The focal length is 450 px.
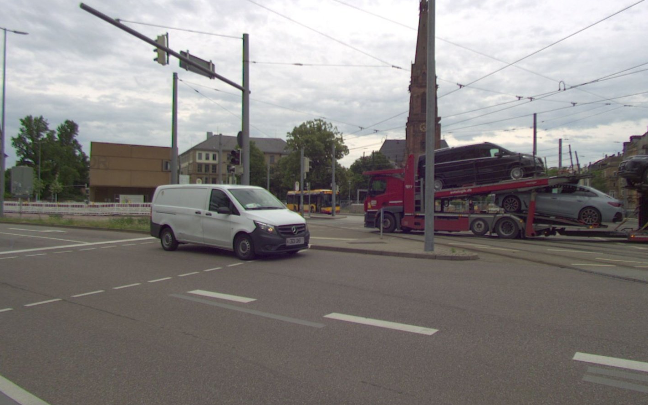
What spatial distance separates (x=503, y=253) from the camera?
1257 centimetres

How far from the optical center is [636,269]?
899cm

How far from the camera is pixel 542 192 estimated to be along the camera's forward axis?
17078 millimetres

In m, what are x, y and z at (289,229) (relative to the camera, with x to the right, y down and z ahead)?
(-0.91, 0.71, 12.25)

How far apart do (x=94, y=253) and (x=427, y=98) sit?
10023 millimetres

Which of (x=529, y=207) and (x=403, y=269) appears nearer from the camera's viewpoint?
(x=403, y=269)

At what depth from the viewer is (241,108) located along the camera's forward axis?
16349 mm

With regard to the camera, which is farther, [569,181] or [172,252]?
[569,181]

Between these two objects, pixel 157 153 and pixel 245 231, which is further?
pixel 157 153

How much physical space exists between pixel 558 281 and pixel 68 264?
35.0 ft

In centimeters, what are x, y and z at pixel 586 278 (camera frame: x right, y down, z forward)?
(485, 136, 814)

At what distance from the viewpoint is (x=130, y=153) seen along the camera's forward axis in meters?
52.9

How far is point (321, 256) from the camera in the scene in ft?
39.1

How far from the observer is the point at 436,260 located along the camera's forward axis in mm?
10887

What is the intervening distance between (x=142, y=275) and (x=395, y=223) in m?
13.3

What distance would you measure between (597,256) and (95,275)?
12.1 meters

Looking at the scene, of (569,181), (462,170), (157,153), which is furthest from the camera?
(157,153)

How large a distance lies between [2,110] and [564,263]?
3365 centimetres

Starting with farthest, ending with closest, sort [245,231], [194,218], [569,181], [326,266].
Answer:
[569,181]
[194,218]
[245,231]
[326,266]

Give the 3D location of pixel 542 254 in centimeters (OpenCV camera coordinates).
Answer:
(599, 139, 1218)

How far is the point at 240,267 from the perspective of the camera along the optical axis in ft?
33.8

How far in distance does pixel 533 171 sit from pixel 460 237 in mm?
3958

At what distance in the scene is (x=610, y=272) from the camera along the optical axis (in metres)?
8.82
